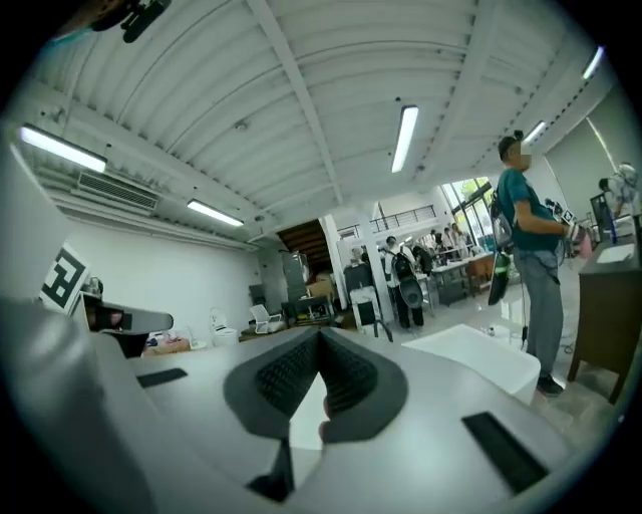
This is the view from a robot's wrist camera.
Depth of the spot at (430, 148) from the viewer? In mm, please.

Looks like 2000 mm.

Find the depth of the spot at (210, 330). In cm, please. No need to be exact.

Somewhere near 256 cm.

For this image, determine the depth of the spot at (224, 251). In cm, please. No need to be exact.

The depth is 362 cm.

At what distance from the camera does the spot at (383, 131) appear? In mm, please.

Maybe 1666 mm.

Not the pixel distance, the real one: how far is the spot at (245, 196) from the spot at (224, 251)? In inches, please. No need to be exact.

They're about 77 in apart.

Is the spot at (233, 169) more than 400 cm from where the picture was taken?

no

